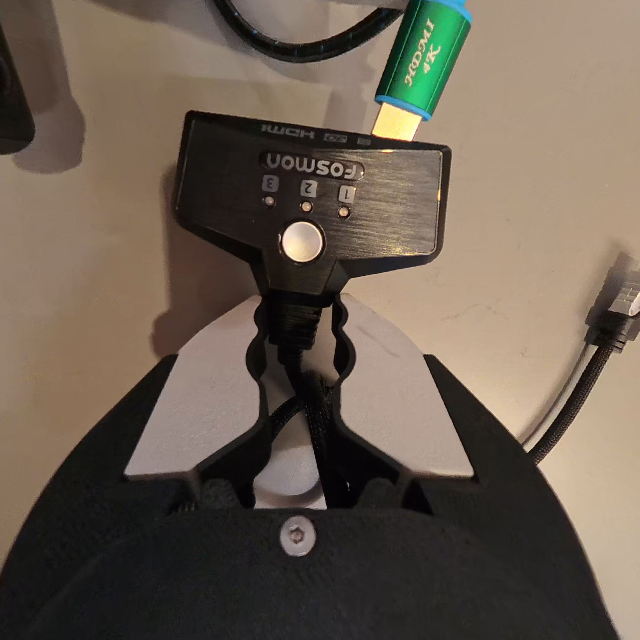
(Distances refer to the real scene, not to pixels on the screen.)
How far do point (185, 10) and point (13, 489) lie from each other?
255 millimetres

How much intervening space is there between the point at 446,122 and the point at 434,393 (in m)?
0.162

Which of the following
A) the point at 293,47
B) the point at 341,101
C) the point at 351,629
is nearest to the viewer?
the point at 351,629

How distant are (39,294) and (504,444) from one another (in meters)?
0.199

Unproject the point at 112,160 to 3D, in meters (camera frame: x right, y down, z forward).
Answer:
(-0.102, -0.078, 0.148)

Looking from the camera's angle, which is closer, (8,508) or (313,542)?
(313,542)

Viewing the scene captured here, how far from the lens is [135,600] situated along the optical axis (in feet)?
0.139

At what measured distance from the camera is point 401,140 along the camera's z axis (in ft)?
0.339

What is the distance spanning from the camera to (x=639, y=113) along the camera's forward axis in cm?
19.3

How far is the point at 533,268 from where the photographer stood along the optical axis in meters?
0.193

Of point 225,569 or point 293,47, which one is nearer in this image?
point 225,569

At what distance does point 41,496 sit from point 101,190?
0.144 metres

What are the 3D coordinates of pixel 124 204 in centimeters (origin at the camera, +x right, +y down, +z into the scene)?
(-9.8, -5.8, 15.1)

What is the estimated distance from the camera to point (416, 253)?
0.372 feet

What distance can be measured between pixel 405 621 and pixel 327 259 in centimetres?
9.4

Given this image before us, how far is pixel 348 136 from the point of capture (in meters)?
0.102

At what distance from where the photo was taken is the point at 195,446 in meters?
0.067

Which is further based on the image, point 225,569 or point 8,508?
point 8,508

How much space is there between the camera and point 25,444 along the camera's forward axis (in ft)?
0.506

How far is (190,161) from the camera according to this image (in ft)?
0.340

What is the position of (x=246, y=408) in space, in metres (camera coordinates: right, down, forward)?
(-0.018, 0.021, 0.076)

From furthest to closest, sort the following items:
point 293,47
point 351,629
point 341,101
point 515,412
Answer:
point 515,412
point 341,101
point 293,47
point 351,629

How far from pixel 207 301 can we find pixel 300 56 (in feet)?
0.396
